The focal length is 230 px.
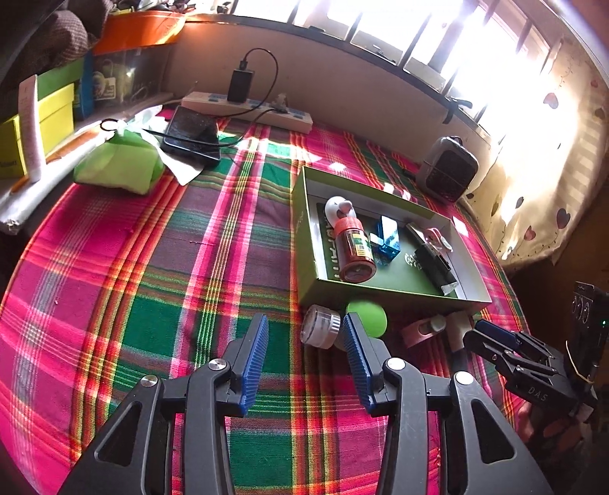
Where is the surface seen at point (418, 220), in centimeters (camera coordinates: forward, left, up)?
(30.3, -16.4, 5.4)

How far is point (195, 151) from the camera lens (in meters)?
0.220

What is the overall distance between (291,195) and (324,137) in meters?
0.252

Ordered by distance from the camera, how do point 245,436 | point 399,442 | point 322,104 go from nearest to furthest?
point 399,442
point 245,436
point 322,104

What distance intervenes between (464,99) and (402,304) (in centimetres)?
61.8

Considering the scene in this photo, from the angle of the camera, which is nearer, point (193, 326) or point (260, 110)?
point (193, 326)

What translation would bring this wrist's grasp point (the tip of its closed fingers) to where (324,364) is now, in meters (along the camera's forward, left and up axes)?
(0.020, -0.014, -0.039)

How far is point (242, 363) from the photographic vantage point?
3.14 inches

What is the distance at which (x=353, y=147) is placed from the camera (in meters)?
0.447

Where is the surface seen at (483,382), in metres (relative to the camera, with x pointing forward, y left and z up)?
(0.182, -0.206, -0.141)

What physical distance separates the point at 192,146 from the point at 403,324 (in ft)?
0.943

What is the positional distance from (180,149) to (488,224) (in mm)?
770

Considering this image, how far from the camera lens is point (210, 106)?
0.331 m

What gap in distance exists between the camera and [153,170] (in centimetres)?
17.1

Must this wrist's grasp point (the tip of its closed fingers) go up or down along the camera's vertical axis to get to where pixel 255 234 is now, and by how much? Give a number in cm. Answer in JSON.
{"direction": "up", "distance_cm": 5.6}

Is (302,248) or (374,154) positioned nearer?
(302,248)

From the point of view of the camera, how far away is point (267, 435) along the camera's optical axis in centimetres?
10.9

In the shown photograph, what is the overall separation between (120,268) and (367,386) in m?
0.177

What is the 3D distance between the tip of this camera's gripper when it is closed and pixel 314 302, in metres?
0.036

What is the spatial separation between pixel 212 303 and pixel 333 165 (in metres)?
0.278

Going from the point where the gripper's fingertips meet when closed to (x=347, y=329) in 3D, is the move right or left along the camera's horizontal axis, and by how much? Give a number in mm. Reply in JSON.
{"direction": "right", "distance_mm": 21}

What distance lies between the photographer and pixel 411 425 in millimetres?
47

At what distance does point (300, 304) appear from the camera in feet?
0.558

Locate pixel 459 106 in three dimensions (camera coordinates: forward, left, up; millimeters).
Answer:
(445, -437, 428)

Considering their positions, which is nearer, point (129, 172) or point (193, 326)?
point (193, 326)

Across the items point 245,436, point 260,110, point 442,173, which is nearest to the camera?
point 245,436

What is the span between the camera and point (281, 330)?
0.157m
